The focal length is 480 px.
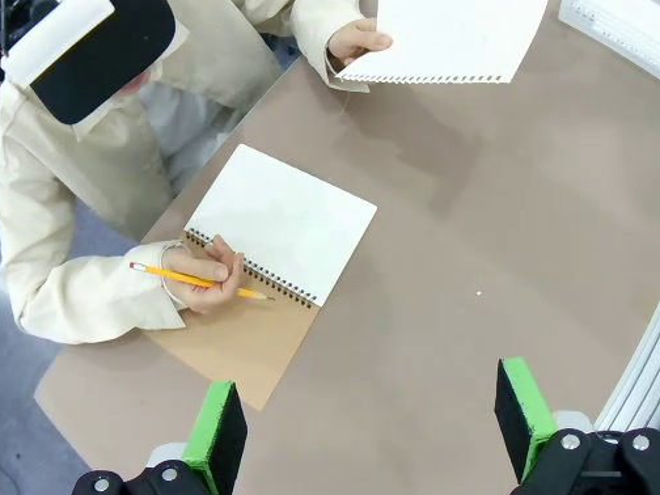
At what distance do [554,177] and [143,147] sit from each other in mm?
563

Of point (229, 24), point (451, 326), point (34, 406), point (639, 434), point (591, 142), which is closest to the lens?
point (639, 434)

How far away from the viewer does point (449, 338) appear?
51.8cm

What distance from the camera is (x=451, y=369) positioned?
0.509m

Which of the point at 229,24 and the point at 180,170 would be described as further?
the point at 180,170

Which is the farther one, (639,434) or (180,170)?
(180,170)

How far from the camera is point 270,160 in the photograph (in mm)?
607

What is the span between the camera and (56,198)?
56.4cm

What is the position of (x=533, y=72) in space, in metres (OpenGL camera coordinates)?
(0.288, 0.246, -0.596)

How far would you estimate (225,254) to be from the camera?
51.9cm

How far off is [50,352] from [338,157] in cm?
144.2

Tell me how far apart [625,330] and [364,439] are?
336 mm

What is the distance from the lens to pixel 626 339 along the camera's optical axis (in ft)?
1.595

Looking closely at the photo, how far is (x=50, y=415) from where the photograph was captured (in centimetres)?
55.0

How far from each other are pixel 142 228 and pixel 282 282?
0.314m

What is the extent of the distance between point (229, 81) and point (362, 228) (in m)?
0.310

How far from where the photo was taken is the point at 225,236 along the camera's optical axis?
0.585 m

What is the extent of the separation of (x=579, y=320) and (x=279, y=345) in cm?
35.5

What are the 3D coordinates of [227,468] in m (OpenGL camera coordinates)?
(-0.028, -0.060, -0.117)

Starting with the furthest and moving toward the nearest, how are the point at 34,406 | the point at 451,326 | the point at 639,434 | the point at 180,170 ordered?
the point at 34,406 > the point at 180,170 > the point at 451,326 > the point at 639,434

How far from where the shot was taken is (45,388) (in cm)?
56.2

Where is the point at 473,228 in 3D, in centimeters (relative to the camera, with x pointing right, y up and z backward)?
(17.1, 2.2, -54.9)

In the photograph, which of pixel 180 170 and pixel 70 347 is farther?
pixel 180 170
